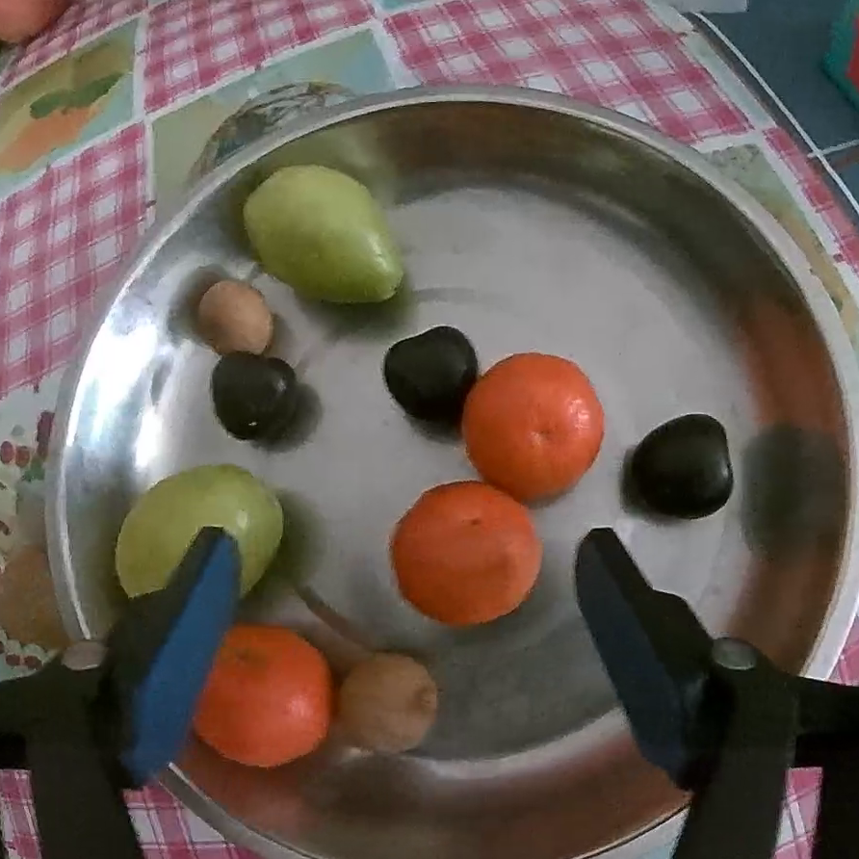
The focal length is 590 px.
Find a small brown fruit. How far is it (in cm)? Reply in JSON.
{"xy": [231, 311], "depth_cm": 17.3}
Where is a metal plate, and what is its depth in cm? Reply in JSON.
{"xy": [552, 224], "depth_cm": 18.0}
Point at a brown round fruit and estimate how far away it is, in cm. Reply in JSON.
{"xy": [386, 707], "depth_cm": 12.7}
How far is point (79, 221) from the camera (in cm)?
22.7
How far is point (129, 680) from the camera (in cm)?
6.5
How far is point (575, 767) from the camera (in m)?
0.126
